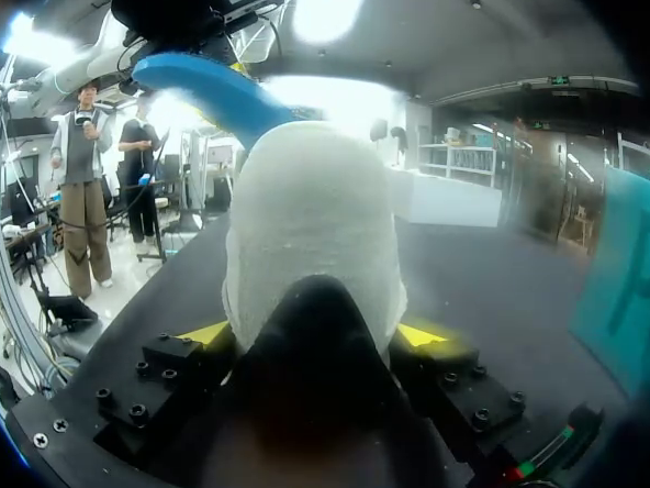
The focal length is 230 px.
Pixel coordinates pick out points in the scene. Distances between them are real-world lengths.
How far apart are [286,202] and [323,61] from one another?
17.530 feet

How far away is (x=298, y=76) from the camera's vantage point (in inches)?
152.35

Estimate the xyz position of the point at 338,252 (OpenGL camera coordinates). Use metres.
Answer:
(0.005, -0.003, -0.082)

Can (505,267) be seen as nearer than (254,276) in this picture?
No

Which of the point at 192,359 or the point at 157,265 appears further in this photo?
the point at 157,265

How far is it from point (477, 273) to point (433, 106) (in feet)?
19.20

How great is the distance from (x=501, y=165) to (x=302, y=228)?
11.711ft

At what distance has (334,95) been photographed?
412.3cm

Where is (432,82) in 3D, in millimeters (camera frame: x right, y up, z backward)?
(2351, 3433, -3709)

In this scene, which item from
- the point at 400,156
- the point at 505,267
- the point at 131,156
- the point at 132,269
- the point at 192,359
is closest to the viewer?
the point at 192,359

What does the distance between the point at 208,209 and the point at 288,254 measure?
2411 mm

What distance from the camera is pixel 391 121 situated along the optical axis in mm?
4519

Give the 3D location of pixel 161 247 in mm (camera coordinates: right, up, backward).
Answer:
(-1414, -35, -1661)

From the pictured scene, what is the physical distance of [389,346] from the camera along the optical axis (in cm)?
9.7

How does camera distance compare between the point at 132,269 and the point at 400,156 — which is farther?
the point at 400,156

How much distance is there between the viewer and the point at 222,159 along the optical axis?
3.90m

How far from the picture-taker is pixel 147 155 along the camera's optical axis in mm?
1514

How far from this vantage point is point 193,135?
1.59 metres

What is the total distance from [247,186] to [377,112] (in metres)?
5.31

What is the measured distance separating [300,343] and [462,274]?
0.767 ft

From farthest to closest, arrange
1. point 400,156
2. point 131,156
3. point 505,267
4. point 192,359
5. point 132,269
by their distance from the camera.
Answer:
point 400,156 > point 132,269 > point 131,156 > point 505,267 > point 192,359

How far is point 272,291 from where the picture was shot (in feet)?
0.27

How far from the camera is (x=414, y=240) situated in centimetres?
34.3
